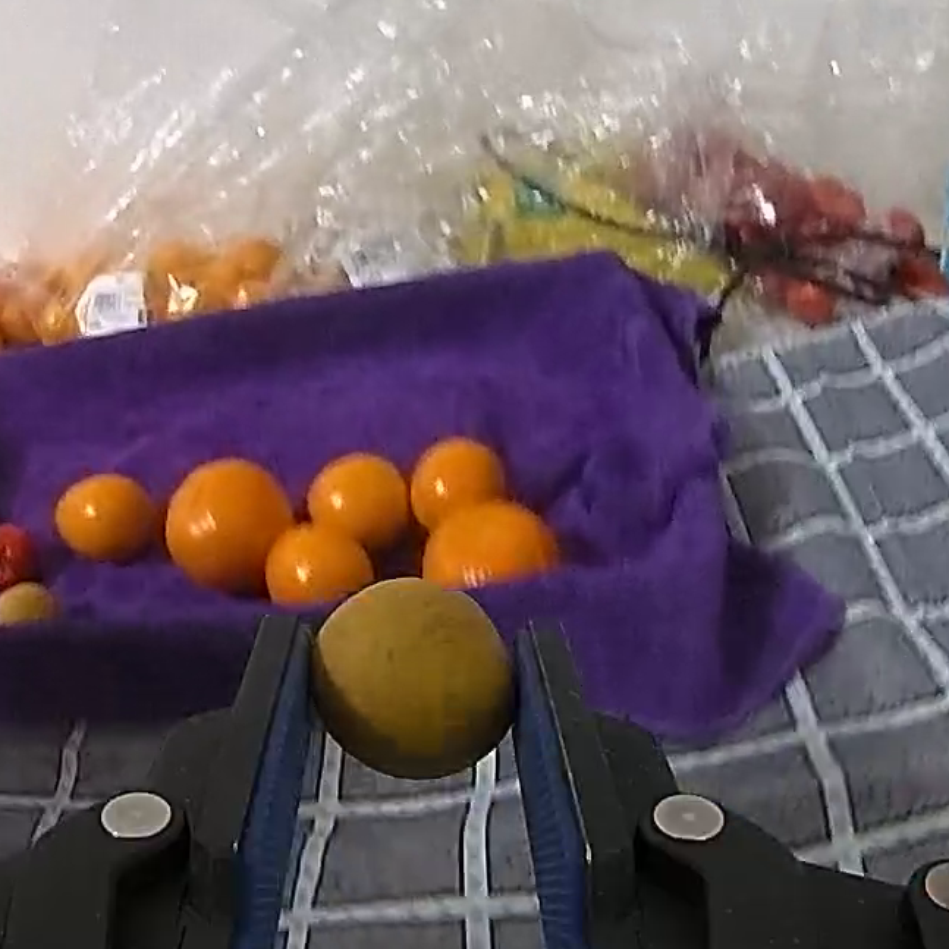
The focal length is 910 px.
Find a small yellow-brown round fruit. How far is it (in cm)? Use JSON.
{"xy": [414, 691], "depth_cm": 10.7}
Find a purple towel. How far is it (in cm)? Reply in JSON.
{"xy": [569, 361], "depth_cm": 37.3}
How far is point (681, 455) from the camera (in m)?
0.257
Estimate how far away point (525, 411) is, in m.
0.358
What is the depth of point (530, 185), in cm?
42.5
